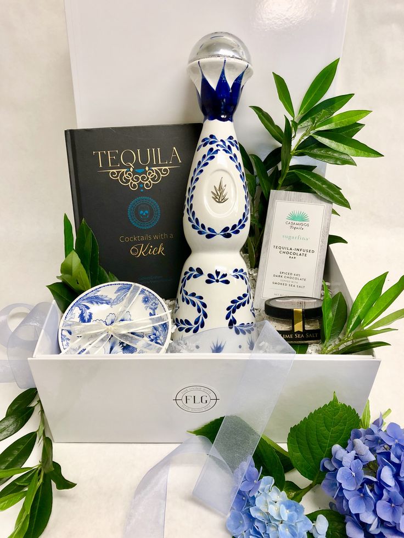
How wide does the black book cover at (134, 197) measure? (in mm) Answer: Roughly 127 millimeters.
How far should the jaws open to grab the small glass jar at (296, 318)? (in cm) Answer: Roughly 6.2 centimeters.
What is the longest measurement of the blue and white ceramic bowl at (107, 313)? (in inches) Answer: Roughly 4.2 inches.
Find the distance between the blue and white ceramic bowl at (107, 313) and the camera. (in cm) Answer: Roughly 71.8 centimeters.
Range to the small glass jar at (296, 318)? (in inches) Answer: Roughly 28.0 inches.
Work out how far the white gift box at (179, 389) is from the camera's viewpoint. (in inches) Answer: Roughly 25.7 inches.
